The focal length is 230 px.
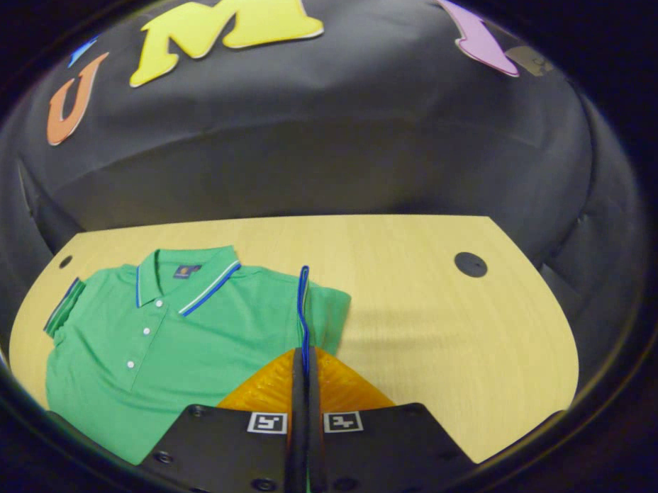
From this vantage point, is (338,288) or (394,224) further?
(394,224)

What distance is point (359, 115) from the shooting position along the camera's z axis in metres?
0.270

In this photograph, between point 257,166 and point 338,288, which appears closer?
point 338,288

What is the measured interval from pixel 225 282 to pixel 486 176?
479mm

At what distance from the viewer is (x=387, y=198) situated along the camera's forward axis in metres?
0.381

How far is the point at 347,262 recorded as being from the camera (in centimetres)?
29.7

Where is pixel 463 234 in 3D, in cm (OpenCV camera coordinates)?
(23.9, -2.6, 35.1)

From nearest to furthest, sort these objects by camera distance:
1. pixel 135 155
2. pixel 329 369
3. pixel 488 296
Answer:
1. pixel 329 369
2. pixel 488 296
3. pixel 135 155

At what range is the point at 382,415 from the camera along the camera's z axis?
5.9 cm

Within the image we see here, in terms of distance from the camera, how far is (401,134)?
291 mm

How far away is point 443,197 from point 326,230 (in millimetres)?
231

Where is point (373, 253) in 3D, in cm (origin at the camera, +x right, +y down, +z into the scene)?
(6.2, 1.1, 31.1)

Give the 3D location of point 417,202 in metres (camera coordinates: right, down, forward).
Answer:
(0.164, -0.091, 0.385)

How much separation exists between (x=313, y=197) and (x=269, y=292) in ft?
0.666

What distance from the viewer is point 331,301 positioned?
0.232 meters

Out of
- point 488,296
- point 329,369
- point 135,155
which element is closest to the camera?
point 329,369

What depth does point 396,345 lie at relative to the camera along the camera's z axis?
0.192m

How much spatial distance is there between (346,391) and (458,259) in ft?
0.927

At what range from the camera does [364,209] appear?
397 mm

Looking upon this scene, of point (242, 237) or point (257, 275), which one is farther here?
point (242, 237)

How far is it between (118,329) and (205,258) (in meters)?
0.177

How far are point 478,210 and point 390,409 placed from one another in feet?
1.520

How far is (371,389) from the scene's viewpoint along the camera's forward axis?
0.086m
